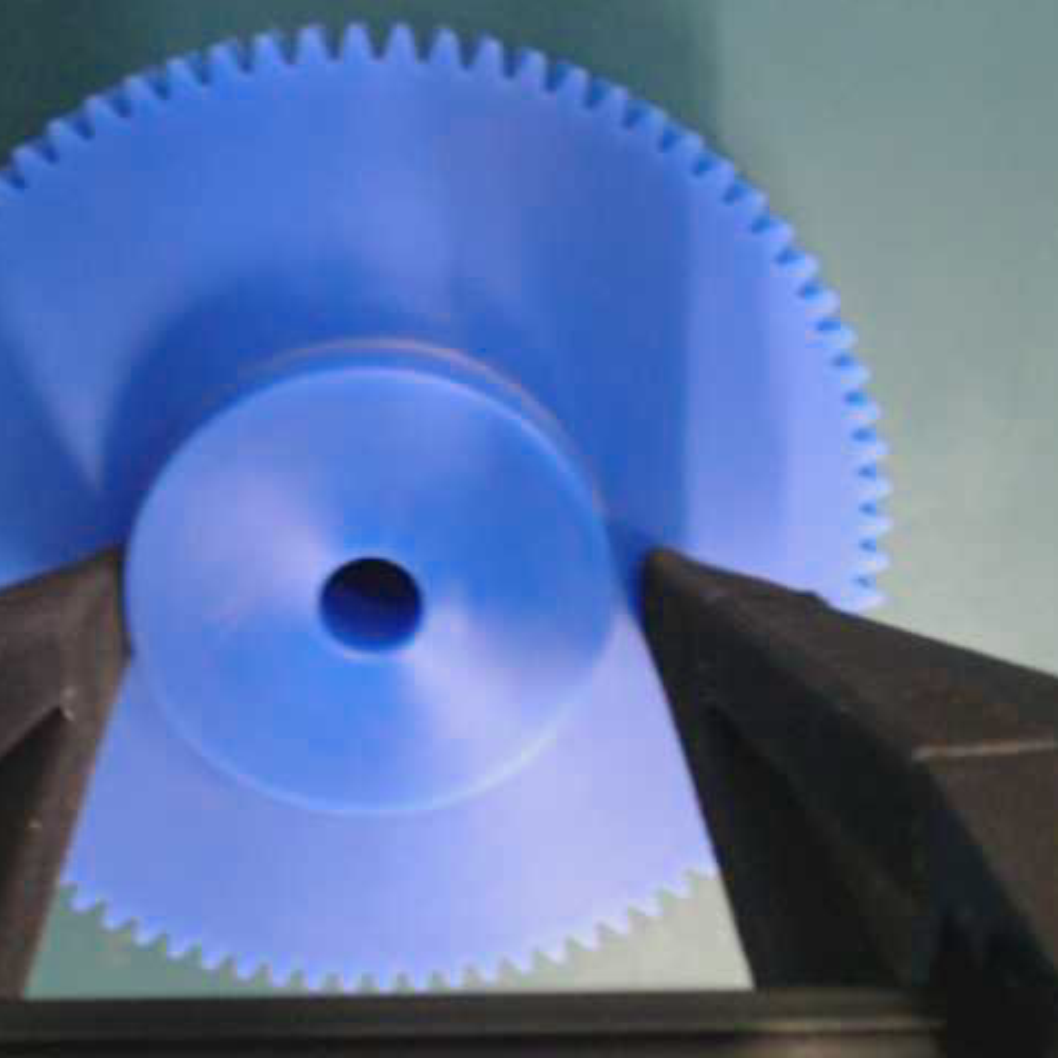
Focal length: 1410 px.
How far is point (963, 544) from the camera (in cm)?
18.8
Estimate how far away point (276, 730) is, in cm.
16.9
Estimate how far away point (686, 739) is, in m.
0.148
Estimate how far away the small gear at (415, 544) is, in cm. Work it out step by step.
Actual span ≈ 12.3 cm
Endpoints: (85, 104), (675, 890)
Apparent span = √((675 − 85)² + (890 − 104)²) = 983 px
Depth = focal length × actual span / apparent span = 1410 × 12.3 / 983 = 17.6 cm
